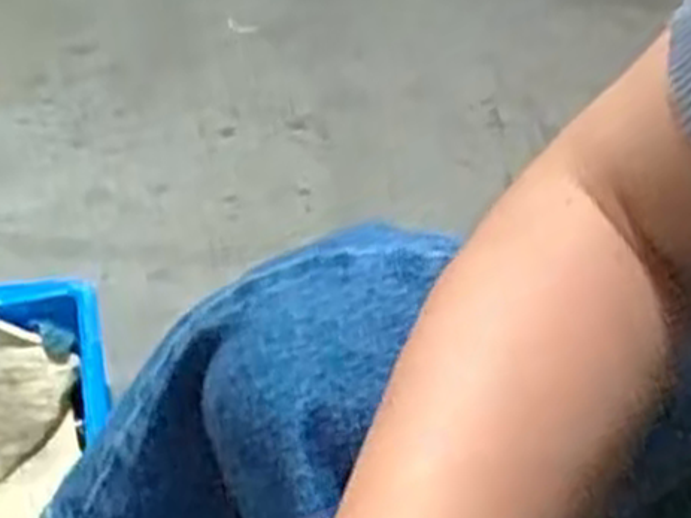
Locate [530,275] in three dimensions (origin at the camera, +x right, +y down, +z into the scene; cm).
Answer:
(5.4, 0.5, 34.6)

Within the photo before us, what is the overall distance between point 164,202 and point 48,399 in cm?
34.7

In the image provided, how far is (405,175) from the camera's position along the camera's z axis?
4.021 ft

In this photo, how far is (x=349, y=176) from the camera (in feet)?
4.039

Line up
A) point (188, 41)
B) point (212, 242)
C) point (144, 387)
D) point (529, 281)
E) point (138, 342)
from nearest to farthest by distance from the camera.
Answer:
point (529, 281)
point (144, 387)
point (138, 342)
point (212, 242)
point (188, 41)

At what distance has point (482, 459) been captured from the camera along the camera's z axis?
0.994 feet

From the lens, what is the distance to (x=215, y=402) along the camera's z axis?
423 mm

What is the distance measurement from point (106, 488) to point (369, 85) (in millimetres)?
938

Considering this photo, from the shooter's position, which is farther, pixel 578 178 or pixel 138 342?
pixel 138 342

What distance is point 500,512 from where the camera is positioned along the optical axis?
11.82 inches

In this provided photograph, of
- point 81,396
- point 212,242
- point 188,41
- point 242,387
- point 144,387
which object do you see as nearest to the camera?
point 242,387

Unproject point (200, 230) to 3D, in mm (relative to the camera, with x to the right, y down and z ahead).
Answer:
(-143, -28, 1167)

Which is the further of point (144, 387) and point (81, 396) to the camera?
point (81, 396)

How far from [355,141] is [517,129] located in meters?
0.176

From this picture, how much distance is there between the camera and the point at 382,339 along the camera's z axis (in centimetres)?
38.6

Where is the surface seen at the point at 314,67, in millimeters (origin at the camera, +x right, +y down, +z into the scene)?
(-36, -222, 1371)

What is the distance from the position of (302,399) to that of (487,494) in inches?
3.93

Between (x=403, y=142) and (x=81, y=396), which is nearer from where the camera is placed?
(x=81, y=396)

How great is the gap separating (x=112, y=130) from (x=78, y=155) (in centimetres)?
5.1

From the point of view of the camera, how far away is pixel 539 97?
127.2 cm

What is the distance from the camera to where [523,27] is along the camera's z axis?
1501 millimetres

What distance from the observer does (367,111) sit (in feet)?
4.394

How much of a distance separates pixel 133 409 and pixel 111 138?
87.0cm
